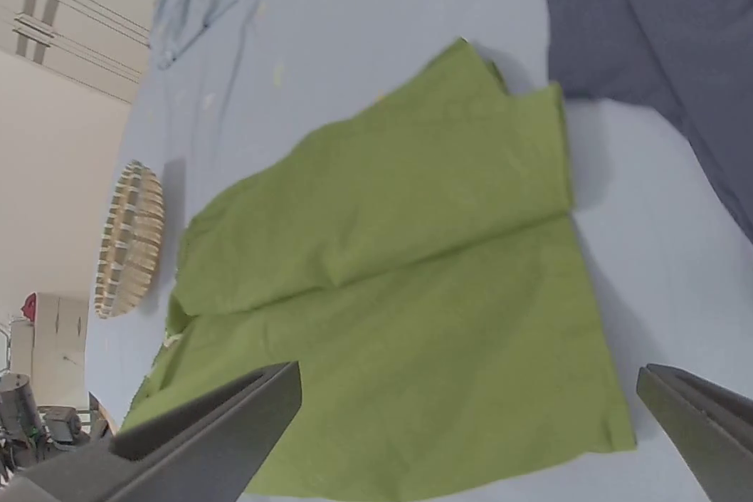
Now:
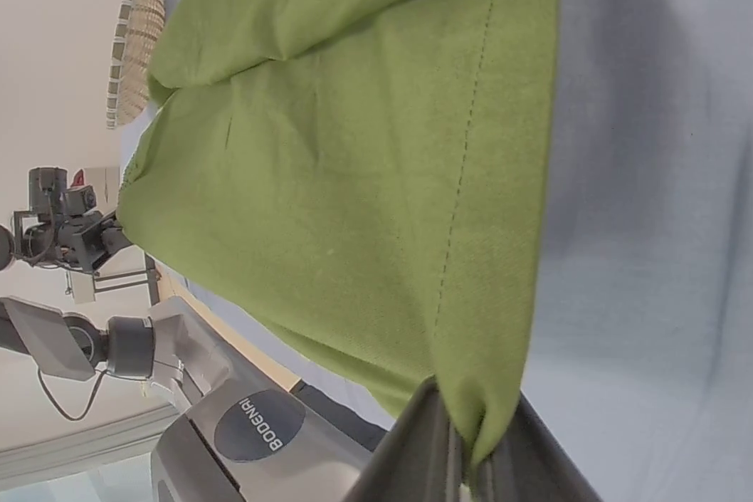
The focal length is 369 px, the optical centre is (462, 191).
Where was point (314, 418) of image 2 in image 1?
out of view
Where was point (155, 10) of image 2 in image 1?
[156, 214]
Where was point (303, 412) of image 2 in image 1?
out of view
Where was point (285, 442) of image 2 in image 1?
out of view
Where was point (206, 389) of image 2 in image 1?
out of view
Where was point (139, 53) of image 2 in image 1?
[141, 258]
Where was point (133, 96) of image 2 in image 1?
[131, 296]
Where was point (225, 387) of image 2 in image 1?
out of view
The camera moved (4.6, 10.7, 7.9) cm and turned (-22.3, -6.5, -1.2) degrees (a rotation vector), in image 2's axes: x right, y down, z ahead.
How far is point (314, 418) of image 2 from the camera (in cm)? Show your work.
In image 1: out of view, so can't triangulate
Estimated depth ≈ 24.9 cm
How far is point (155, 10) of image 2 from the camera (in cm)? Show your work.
In image 1: (156, 214)
Lens distortion: too large to triangulate
Estimated depth ≈ 42.3 cm
